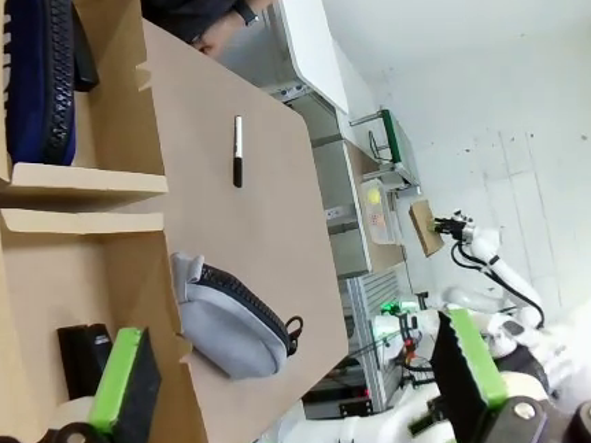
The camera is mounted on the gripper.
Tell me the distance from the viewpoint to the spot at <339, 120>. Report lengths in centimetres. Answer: 197.3 centimetres.
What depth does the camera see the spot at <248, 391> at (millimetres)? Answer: 686 millimetres.
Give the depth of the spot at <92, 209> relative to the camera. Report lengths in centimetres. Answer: 43.2 centimetres.
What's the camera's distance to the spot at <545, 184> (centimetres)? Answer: 319.9 centimetres.
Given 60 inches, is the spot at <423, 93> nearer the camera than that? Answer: No.
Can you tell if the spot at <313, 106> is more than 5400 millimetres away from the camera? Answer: No.
